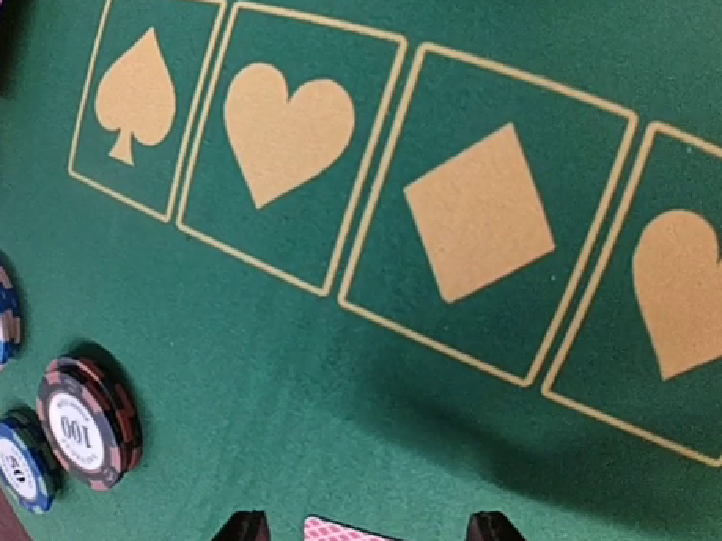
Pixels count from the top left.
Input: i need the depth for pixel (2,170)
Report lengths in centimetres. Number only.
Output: 15.1
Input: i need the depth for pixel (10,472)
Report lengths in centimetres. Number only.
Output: 16.8
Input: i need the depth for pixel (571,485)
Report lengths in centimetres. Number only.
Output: 9.9
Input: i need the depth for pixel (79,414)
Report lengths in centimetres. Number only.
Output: 13.9
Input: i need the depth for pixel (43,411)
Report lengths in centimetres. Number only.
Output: 14.7
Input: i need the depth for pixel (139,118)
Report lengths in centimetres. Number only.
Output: 12.3
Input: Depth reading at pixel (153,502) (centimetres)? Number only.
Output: 14.8
